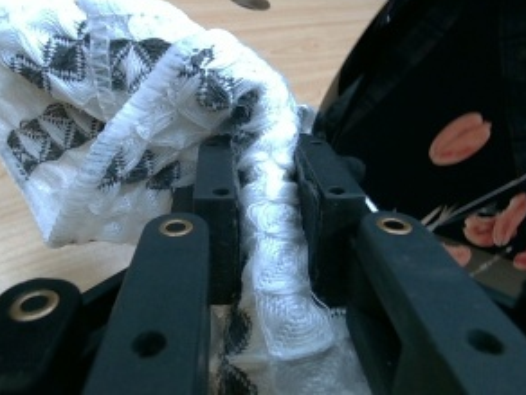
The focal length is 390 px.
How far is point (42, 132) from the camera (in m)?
0.109
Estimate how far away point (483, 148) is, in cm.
12.3
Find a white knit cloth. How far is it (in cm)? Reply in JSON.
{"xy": [103, 83], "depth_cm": 10.0}
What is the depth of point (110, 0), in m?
0.101
